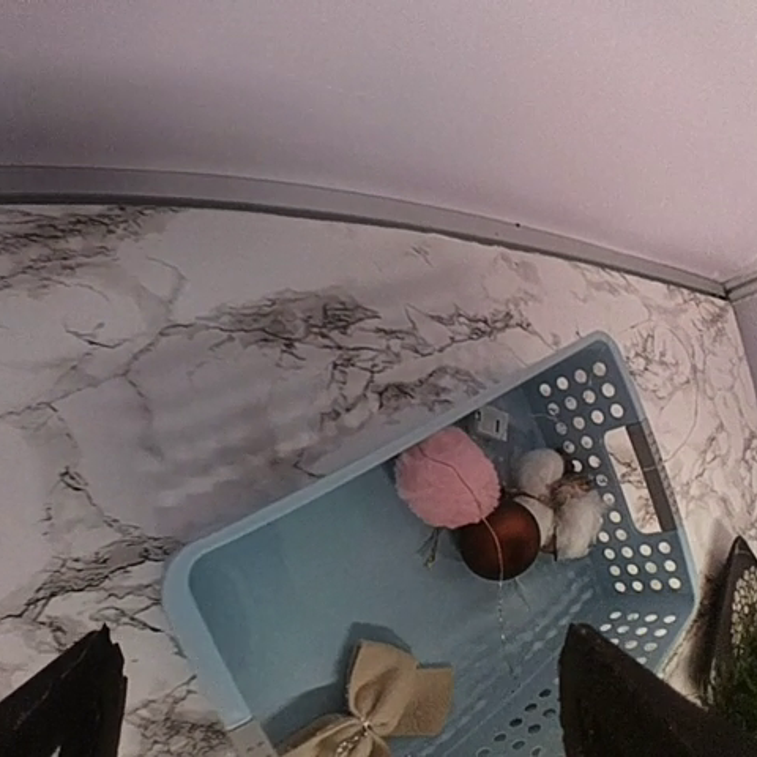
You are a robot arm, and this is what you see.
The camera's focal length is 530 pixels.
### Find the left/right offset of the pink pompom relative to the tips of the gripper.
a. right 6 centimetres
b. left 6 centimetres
a

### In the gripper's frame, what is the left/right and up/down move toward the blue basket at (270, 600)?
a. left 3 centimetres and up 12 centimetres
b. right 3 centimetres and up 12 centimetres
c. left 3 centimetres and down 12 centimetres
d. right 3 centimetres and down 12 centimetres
c

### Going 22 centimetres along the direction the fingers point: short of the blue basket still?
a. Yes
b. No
b

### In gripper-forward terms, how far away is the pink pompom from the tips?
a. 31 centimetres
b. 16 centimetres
b

